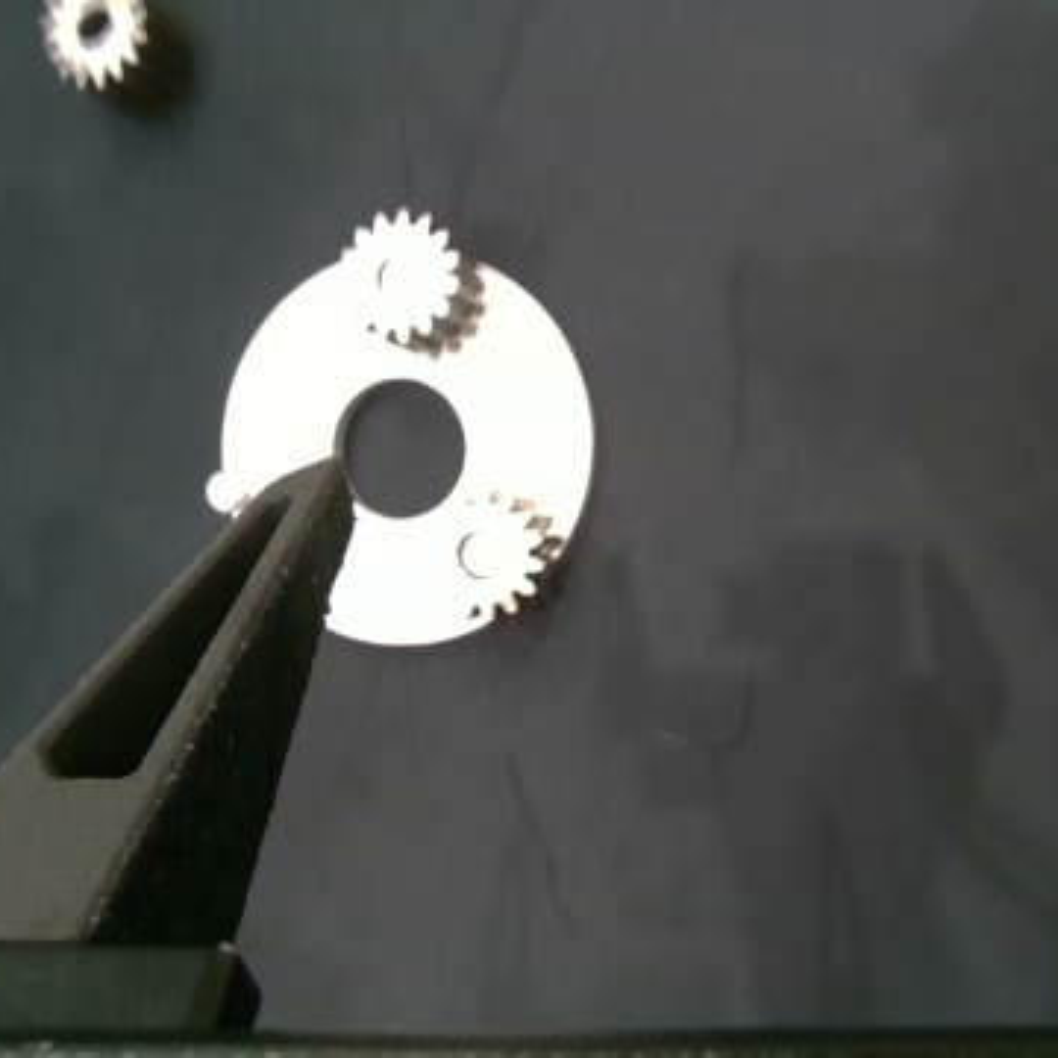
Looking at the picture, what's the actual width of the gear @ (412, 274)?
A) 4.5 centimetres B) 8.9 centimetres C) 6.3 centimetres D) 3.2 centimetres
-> A
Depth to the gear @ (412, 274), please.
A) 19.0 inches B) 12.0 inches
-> B
